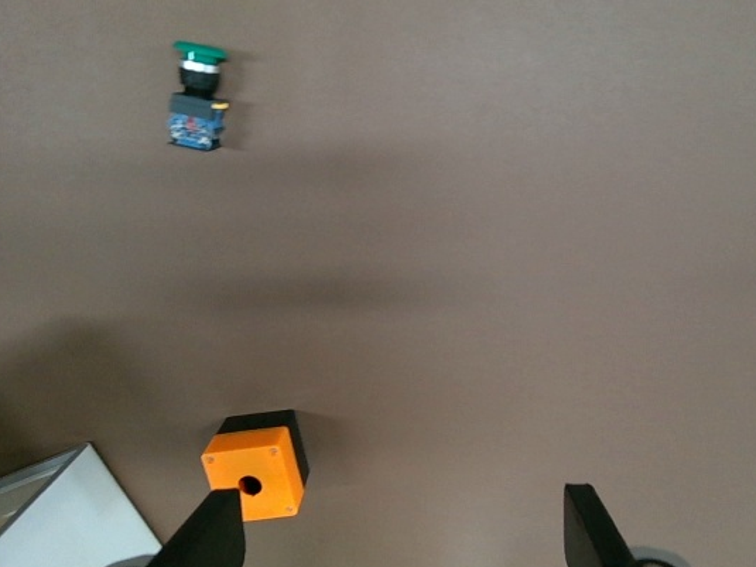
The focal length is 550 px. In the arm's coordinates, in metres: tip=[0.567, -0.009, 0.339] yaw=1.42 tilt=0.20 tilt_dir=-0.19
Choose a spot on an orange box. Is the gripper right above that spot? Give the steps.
Orange box: pixel (259, 463)
Where the gripper would land: (426, 243)
Error right in the image ≈ -0.153 m
Error up in the image ≈ -0.185 m
Image right, in the arm's axes = (cos(yaw), sin(yaw)) = (cos(1.42), sin(1.42)) = (0.150, 0.989)
Image up, in the arm's axes = (-sin(yaw), cos(yaw)) = (-0.989, 0.150)
Move = error right × image right + error up × image up = -0.153 × (0.150, 0.989) + (-0.185) × (-0.989, 0.150) = (0.160, -0.179) m
Target = tip + move = (0.567, -0.009) + (0.160, -0.179) = (0.727, -0.188) m
Length of the move = √(0.160² + (-0.179)²) = 0.240 m
Lined up (within 0.02 m)? 0.240 ≥ 0.02, so no
